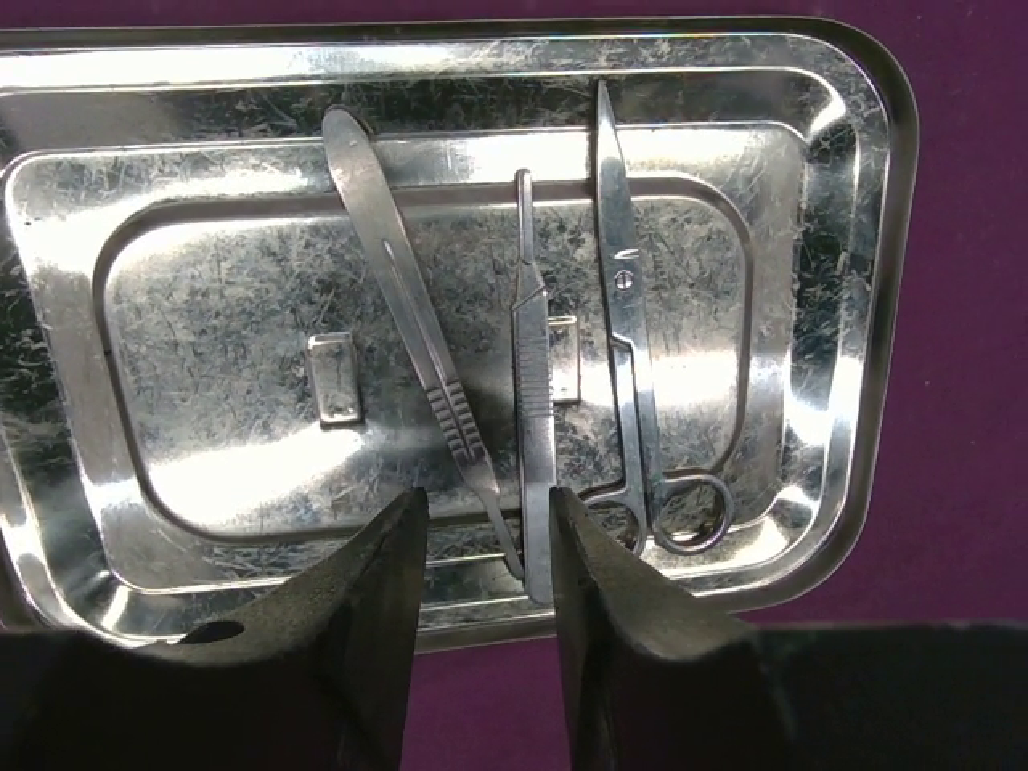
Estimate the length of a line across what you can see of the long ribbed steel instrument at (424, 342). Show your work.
Real span ≈ 13.6 cm
Edges: (331, 108), (518, 576)
Span in pixels = √((518 − 331)² + (576 − 108)²) = 504 px
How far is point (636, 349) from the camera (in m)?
0.173
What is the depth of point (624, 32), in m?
0.150
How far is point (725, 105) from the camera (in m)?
0.158
